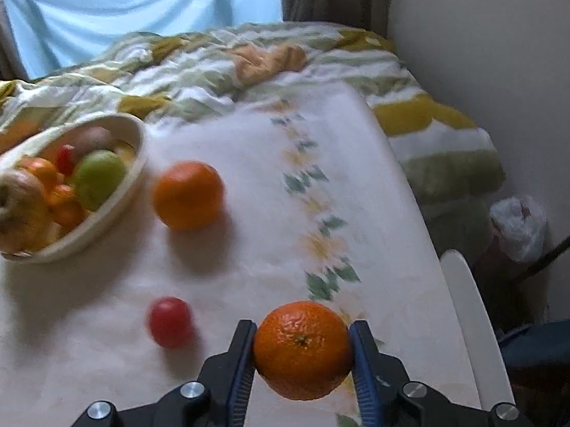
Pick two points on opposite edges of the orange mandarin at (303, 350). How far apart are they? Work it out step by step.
Actual size ≈ 3.2 cm
Edges: (255, 363), (350, 339)
Size in the image = sqrt((350 - 255)^2 + (363 - 339)^2) = 98 px
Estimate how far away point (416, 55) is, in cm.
91.5
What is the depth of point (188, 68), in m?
0.78
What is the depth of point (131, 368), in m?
0.18
